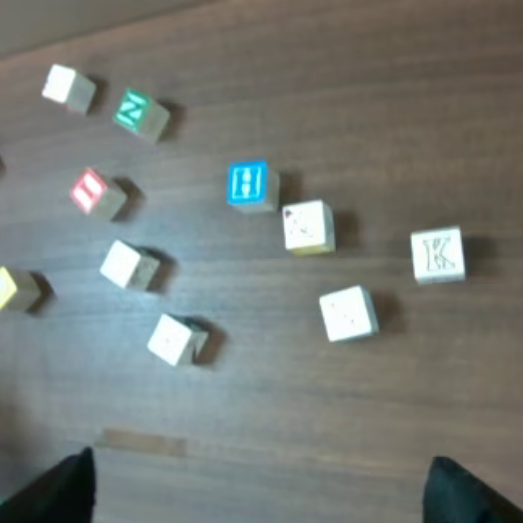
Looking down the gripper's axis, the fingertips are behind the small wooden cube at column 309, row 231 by 275 millimeters.
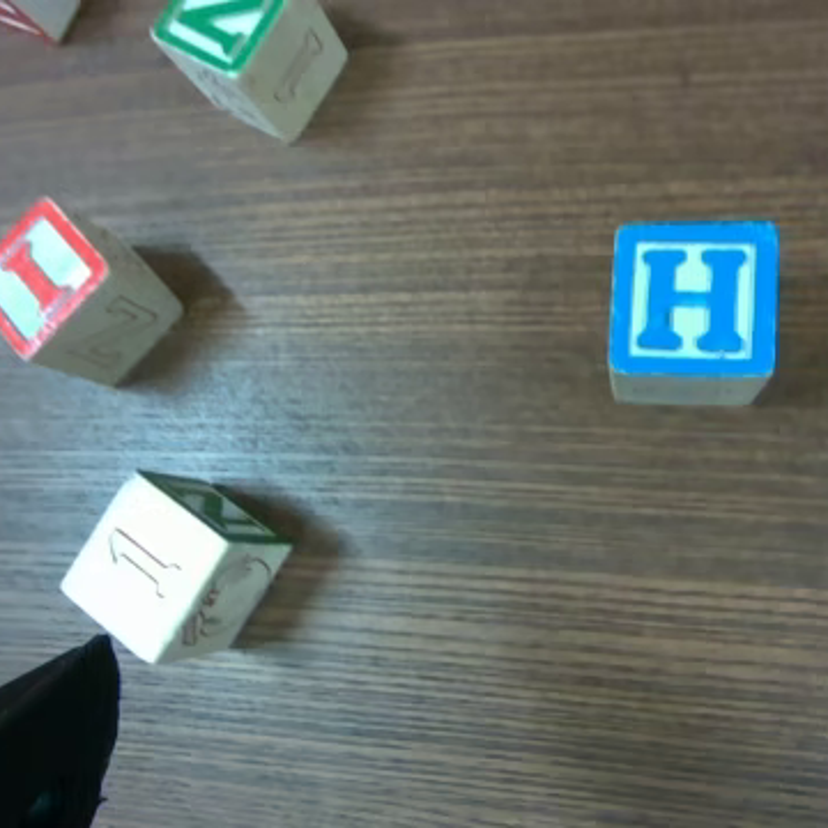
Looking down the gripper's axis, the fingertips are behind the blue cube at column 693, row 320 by 63 millimeters.
